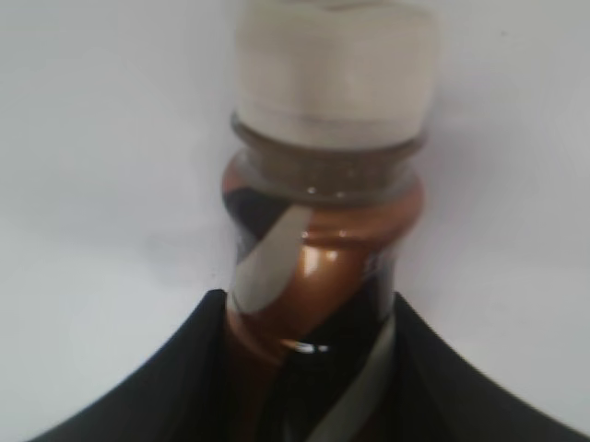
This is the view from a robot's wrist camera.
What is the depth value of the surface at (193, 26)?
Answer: approx. 0.10 m
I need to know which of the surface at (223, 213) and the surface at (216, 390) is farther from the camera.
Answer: the surface at (223, 213)
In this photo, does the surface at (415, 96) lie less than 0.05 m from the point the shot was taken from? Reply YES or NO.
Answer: NO
